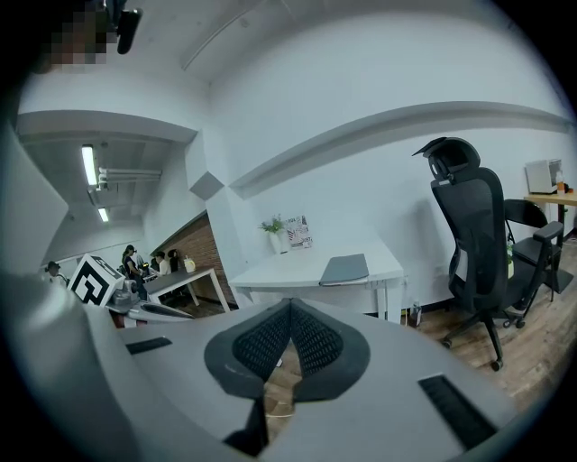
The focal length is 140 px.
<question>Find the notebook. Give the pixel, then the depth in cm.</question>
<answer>[344, 268], 47.1 centimeters</answer>
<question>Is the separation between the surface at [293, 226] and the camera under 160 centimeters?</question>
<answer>Yep.</answer>
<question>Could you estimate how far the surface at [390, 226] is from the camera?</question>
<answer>80.1 centimeters.</answer>
